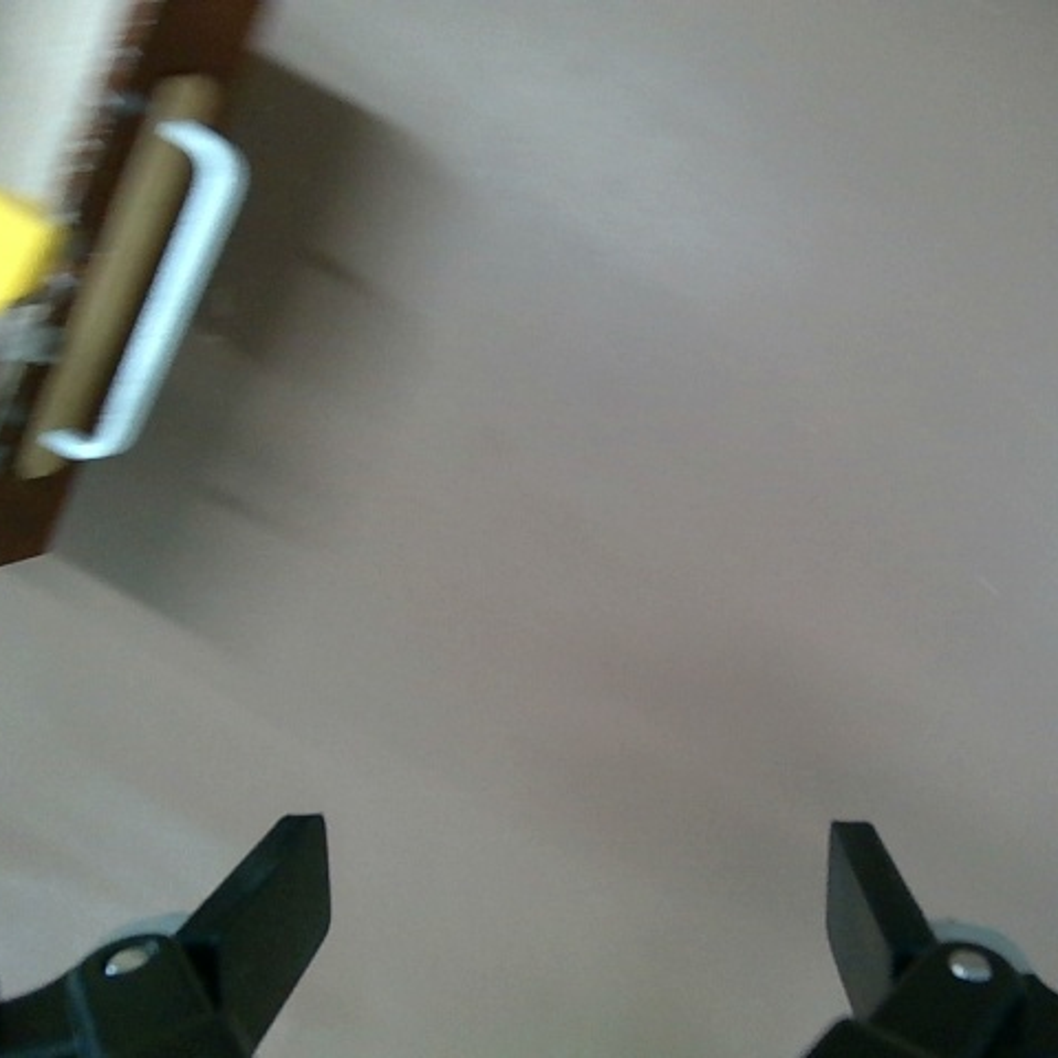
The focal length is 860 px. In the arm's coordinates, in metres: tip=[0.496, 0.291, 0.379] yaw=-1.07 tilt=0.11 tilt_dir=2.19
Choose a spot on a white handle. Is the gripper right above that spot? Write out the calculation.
White handle: pixel (219, 166)
Where the gripper would land: (683, 547)
Offset right in the image: about -0.222 m
Offset up in the image: about 0.208 m
Image right, in the arm's axes = (cos(yaw), sin(yaw)) = (cos(-1.07), sin(-1.07)) = (0.480, -0.877)
Image up, in the arm's axes = (-sin(yaw), cos(yaw)) = (0.877, 0.480)
Move = offset right * image right + offset up * image up = -0.222 * (0.480, -0.877) + 0.208 * (0.877, 0.480) = (0.076, 0.295) m
Goal = tip + move = (0.496, 0.291) + (0.076, 0.295) = (0.572, 0.586) m
Distance to move = sqrt(0.076^2 + 0.295^2) = 0.305 m
Lined up (within 0.02 m)? 0.305 >= 0.02, so no
